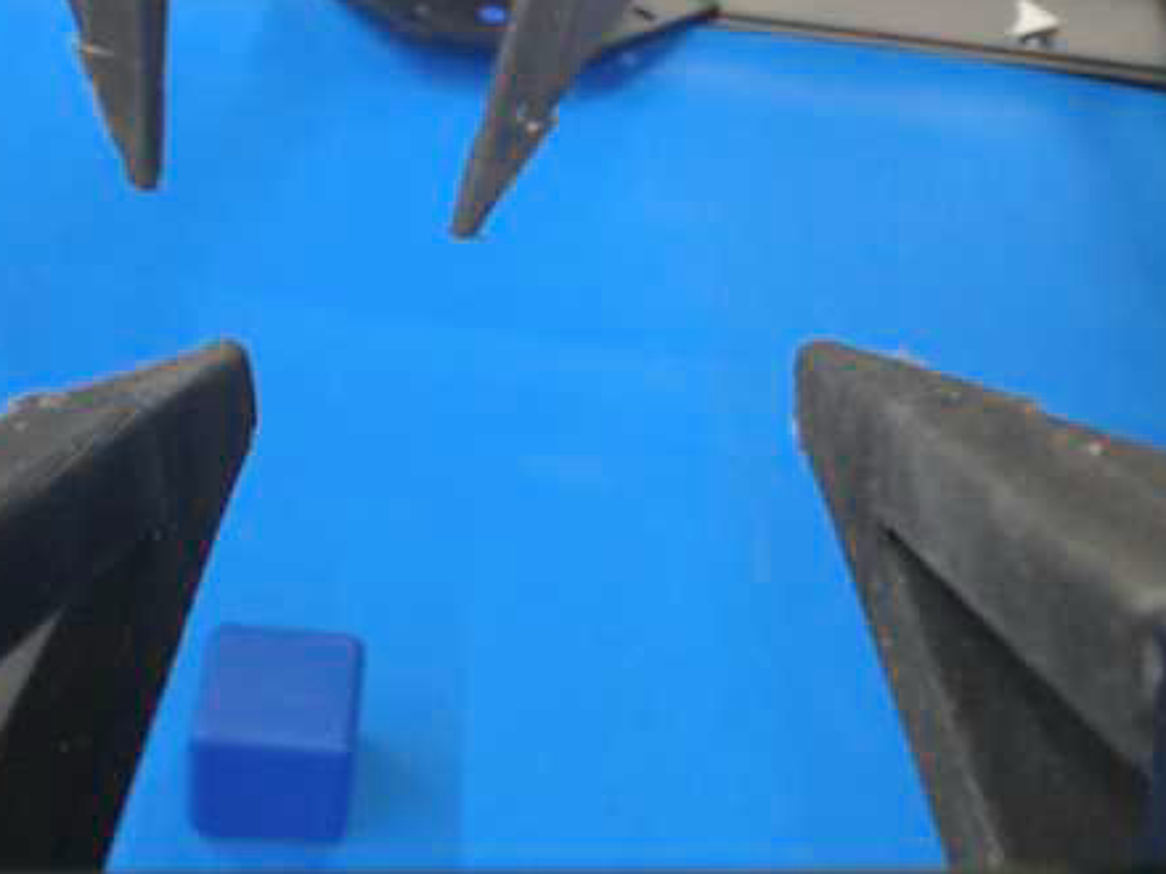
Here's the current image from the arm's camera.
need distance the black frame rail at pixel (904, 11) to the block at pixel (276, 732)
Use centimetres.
I get 53.2 cm.
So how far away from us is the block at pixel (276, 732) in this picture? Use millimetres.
About 414 mm.
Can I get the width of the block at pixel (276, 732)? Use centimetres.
About 3.8 cm across.
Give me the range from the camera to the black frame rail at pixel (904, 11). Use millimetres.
Looks like 823 mm.
